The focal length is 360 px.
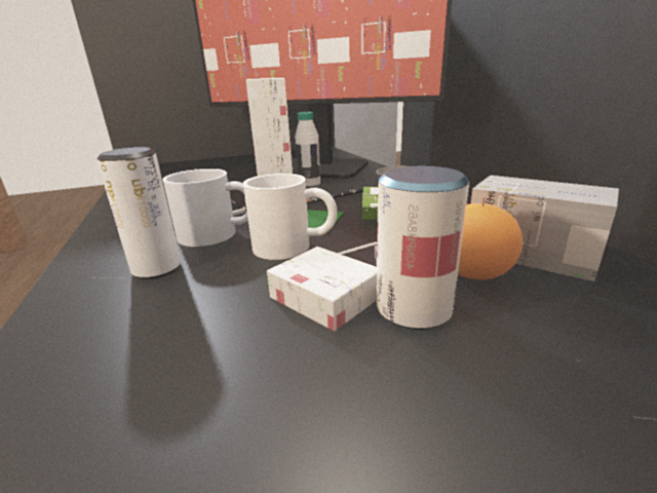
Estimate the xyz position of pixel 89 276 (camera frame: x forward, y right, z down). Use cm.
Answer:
(40.5, -26.9, 3.4)

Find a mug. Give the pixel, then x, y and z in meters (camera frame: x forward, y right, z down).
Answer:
(282, 215), at (0.405, -0.052, -0.035)

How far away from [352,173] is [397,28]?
0.290m

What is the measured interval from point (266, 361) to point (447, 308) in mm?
148

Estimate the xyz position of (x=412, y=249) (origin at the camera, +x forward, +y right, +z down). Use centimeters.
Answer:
(26.3, 6.1, 0.2)

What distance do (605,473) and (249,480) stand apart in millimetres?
182

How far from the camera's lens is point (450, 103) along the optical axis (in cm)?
102.4

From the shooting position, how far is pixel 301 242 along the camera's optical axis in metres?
0.432

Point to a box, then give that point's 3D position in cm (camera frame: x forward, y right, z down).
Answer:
[324, 287], at (30.5, -0.3, 3.4)

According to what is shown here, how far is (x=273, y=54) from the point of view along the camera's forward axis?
0.796 m

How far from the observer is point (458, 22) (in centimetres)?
94.0

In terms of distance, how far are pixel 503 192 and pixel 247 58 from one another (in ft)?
2.251

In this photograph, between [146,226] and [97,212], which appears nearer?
[146,226]

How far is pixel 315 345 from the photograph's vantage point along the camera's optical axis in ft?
0.926

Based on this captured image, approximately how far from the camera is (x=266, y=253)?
42.5 cm

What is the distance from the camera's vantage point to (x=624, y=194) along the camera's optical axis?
2.120 feet

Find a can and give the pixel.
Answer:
(419, 243)

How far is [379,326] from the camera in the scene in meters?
0.302

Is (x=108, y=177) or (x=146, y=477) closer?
(x=146, y=477)

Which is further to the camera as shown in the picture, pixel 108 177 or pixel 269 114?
pixel 269 114
